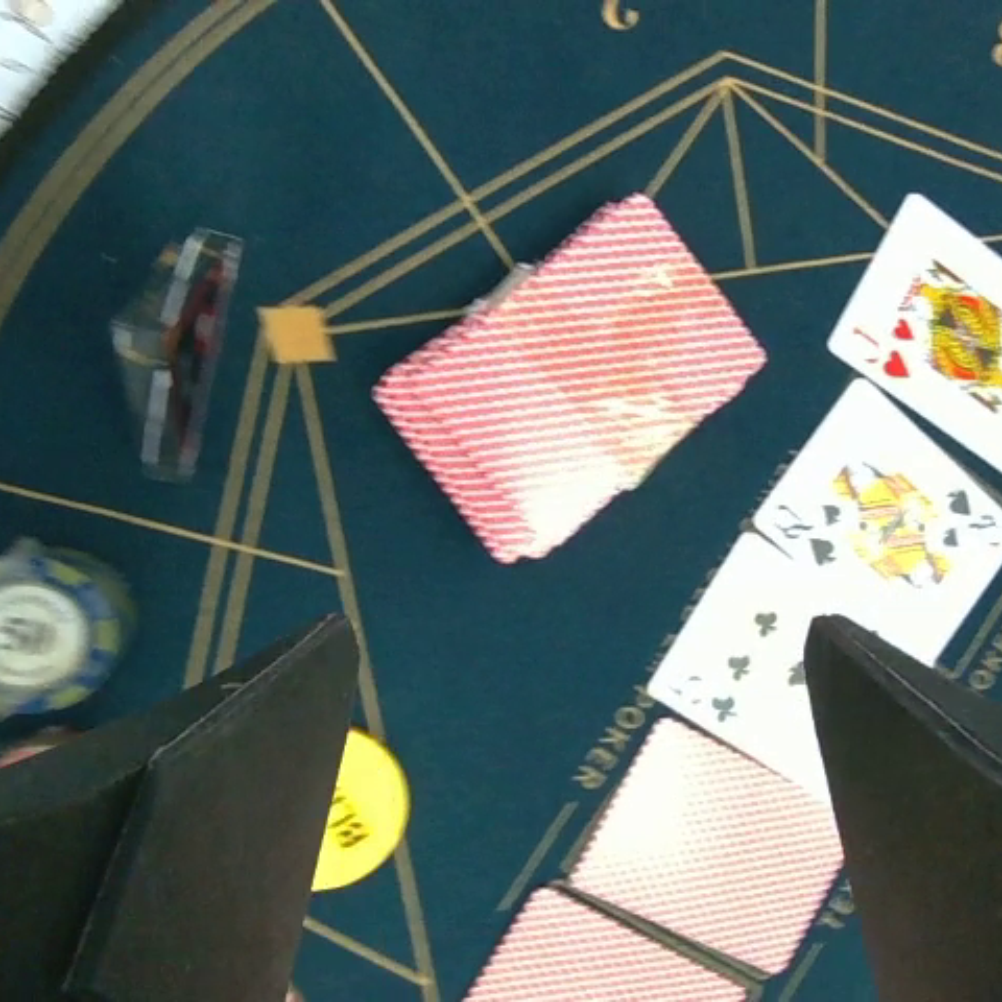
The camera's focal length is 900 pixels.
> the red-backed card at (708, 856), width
Roughly 2.5 inches.
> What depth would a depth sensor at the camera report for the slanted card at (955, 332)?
Roughly 12.3 inches.
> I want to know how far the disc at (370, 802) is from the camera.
Roughly 10.5 inches.
